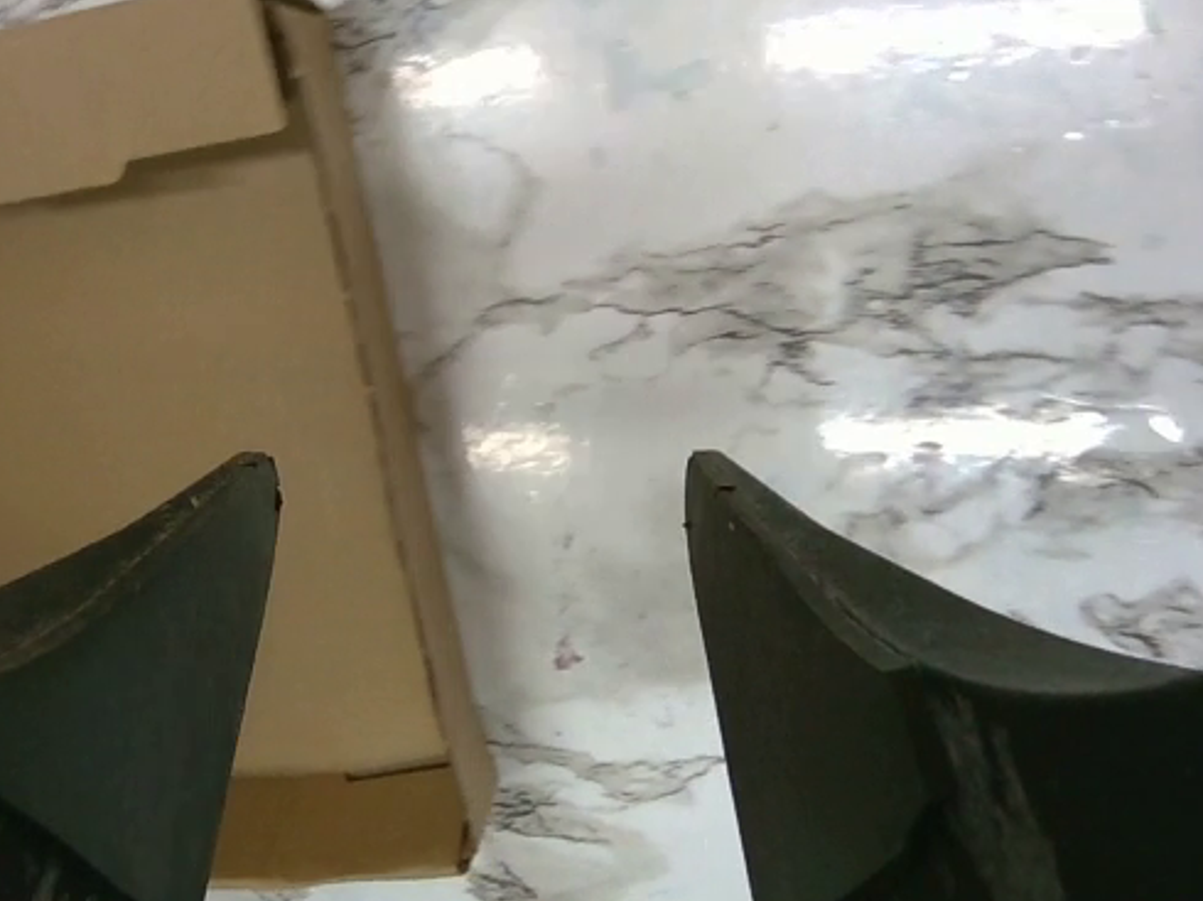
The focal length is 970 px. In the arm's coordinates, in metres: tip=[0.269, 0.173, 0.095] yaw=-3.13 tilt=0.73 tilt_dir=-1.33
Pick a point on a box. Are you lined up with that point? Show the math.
Box: at (60, 268)
Going straight down, the gripper lands at: (561, 376)
Error right in the picture ≈ -0.130 m
Error up in the picture ≈ 0.025 m
Picture right, in the arm's axes = (cos(yaw), sin(yaw)) = (cos(-3.13), sin(-3.13)) = (-1.000, -0.012)
Picture up, in the arm's axes = (-sin(yaw), cos(yaw)) = (0.012, -1.000)
Move = error right * picture right + error up * picture up = -0.130 * (-1.000, -0.012) + 0.025 * (0.012, -1.000) = (0.130, -0.023) m
Goal = tip + move = (0.269, 0.173) + (0.130, -0.023) = (0.399, 0.150) m
Length of the move = sqrt(0.130^2 + (-0.023)^2) = 0.132 m
Lined up (within 0.02 m)? 0.132 >= 0.02, so no
